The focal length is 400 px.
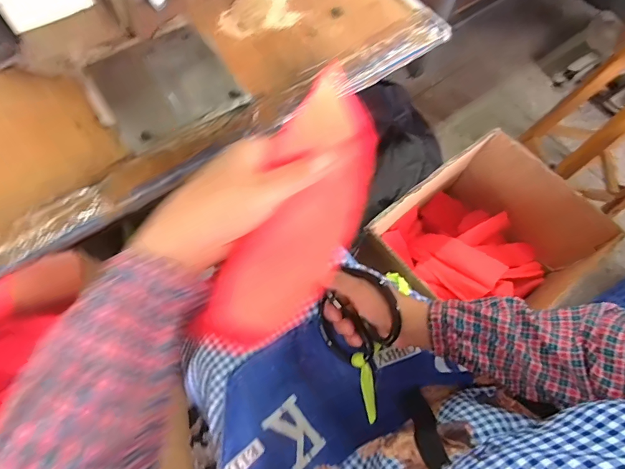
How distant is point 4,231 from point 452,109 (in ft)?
4.611

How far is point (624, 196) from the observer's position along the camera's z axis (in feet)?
3.521

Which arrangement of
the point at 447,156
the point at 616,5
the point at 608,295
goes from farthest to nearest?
the point at 616,5, the point at 447,156, the point at 608,295

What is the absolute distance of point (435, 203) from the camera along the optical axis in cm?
104.5

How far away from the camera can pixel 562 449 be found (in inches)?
9.17

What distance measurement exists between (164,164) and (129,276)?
0.169 metres

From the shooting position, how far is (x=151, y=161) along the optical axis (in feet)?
1.185

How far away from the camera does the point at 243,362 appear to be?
0.435m

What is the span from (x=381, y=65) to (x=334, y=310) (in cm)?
27.5

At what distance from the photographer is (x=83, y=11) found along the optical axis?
42.4cm

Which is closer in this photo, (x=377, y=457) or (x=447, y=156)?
(x=377, y=457)

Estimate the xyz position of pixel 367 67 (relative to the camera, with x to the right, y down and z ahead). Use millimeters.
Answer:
(58, -181, 434)

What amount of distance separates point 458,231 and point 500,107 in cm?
64.6

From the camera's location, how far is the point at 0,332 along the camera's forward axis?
42.8 centimetres

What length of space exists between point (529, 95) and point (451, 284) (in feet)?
3.167

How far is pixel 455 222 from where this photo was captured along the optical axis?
3.432 feet

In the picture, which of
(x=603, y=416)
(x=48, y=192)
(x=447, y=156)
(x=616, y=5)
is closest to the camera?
(x=603, y=416)

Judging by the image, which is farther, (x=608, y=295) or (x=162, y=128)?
(x=608, y=295)

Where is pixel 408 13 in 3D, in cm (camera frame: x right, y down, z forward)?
(11.2, -26.0, 47.3)

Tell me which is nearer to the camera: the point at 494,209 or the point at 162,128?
the point at 162,128

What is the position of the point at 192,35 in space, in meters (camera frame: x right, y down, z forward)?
(-0.132, -0.218, 0.429)

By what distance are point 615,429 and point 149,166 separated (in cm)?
38.6

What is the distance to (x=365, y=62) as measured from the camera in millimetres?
439
